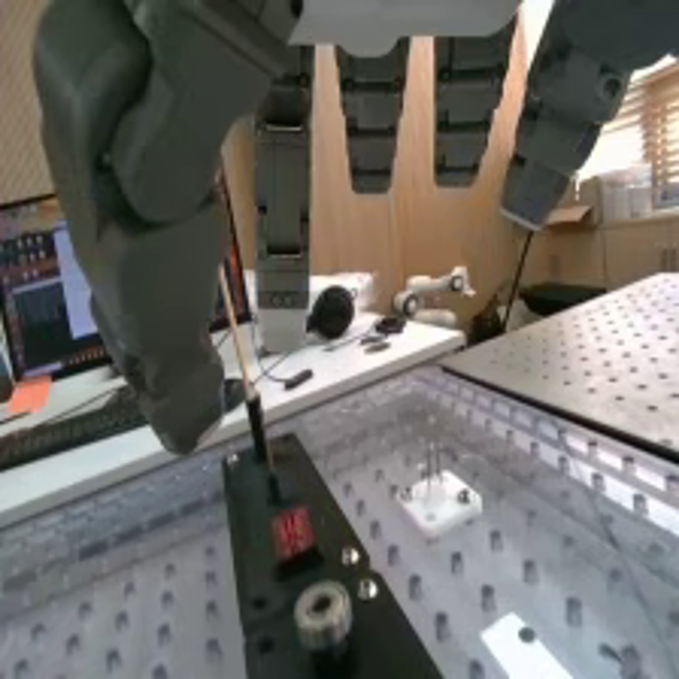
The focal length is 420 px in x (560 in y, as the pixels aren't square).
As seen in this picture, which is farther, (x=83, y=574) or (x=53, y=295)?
(x=53, y=295)

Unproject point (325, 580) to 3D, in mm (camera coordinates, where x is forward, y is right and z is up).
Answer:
(210, -9, -93)

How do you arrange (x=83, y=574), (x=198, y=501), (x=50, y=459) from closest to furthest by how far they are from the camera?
(x=83, y=574) < (x=198, y=501) < (x=50, y=459)

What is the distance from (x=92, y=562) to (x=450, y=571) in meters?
0.247

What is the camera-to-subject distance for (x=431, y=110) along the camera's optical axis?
9.404ft

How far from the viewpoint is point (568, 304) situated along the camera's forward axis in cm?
215.4

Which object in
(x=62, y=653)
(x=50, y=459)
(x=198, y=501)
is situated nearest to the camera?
(x=62, y=653)

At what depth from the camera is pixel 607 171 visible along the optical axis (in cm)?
252.1

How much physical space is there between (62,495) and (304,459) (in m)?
0.490

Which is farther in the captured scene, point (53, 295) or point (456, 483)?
point (53, 295)

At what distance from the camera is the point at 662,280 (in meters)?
0.583

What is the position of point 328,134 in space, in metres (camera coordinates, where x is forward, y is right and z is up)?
(2.573, -0.093, 0.950)

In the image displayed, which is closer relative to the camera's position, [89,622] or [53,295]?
[89,622]

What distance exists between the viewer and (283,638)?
0.606 ft

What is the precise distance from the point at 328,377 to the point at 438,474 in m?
0.514

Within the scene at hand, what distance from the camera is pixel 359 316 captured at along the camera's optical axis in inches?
47.50

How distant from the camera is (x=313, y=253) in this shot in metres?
2.563

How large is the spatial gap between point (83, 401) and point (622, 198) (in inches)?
109.76

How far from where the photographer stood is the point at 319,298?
1061 mm

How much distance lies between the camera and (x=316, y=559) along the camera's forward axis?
0.740 ft

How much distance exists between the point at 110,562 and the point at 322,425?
0.196m

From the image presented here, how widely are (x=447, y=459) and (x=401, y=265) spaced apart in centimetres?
256.3

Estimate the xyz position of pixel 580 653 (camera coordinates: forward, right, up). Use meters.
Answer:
(0.156, 0.090, -0.090)
